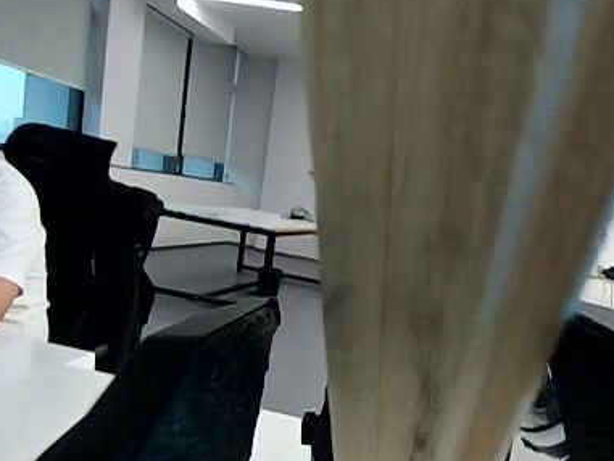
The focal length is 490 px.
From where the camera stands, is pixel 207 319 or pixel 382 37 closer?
pixel 382 37

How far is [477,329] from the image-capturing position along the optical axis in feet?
0.24

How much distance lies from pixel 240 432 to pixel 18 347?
90.8 centimetres

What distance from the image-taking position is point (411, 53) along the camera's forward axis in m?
0.06

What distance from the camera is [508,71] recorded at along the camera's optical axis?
5.4 cm

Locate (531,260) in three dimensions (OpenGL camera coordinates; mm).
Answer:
(32, -4, -65)

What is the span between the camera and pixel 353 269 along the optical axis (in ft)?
0.24

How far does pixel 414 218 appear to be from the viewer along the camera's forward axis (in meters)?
0.07

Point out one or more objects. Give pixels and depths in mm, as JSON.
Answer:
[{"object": "leg", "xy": [476, 182], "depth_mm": 61}]

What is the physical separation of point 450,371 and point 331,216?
3.4cm

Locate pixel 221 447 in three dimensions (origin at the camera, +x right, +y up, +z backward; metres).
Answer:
(-0.013, -0.033, -0.075)

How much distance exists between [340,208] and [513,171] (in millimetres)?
24

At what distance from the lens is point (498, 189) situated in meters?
0.06

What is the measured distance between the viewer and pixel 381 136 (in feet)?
0.20

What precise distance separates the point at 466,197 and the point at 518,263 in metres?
0.01

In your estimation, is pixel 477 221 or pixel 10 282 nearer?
pixel 477 221

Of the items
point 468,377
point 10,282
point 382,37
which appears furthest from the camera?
point 10,282

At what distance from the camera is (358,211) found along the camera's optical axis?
0.07 m
